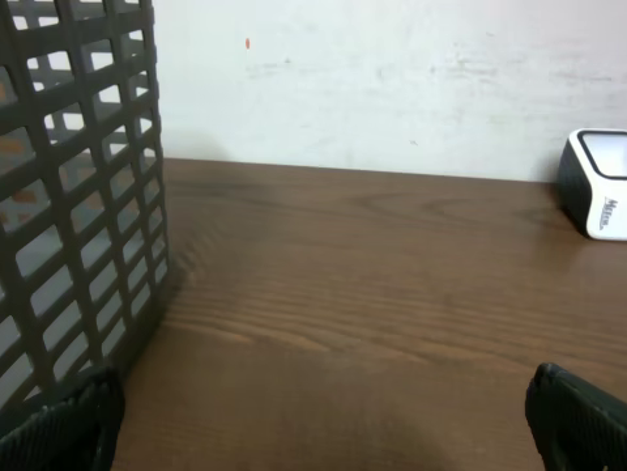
Order the spot at (79, 186) and the spot at (276, 233) by distance to the camera: which is closest?
Answer:
spot at (79, 186)
Check which of the spot at (374, 259) and the spot at (514, 117) is farther from the camera.
Answer:
spot at (514, 117)
I'd like the distance from the camera to the spot at (123, 445). Measure in cm.
Answer:
25.8
What's the depth to the spot at (456, 22)? Measure in cm.
Answer:
50.4
If I'm looking through this camera, how far away is the spot at (588, 124)? Measure in cm.
Answer:
53.8
Any idea how far the spot at (456, 22) is from the spot at (79, 186)? Measure in cm.
Answer:
47.1
Straight-line distance, the spot at (588, 124) to the spot at (374, 259)? Measure in cm.
Answer:
35.8
